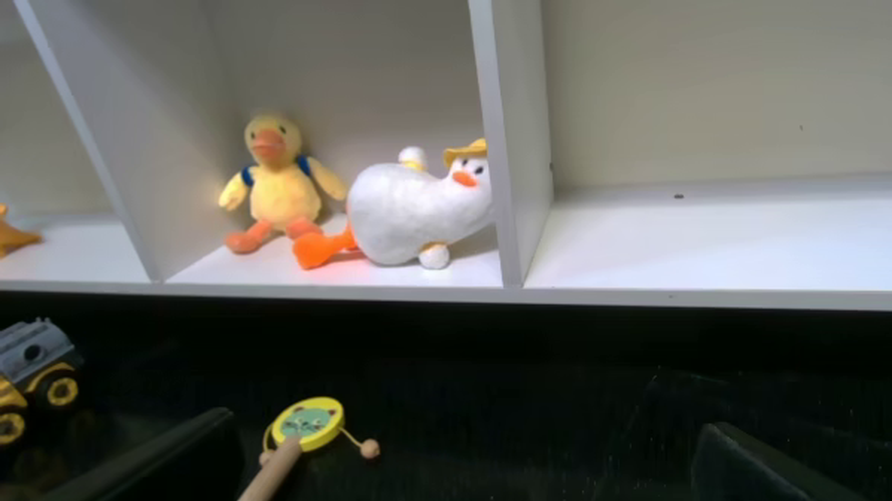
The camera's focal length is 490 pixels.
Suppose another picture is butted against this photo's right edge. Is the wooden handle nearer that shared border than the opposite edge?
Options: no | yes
no
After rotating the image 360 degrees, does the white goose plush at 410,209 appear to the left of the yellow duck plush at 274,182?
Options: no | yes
no
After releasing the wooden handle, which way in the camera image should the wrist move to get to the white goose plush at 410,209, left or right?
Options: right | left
right
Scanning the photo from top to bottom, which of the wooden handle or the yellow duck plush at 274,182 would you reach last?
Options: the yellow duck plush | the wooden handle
the wooden handle
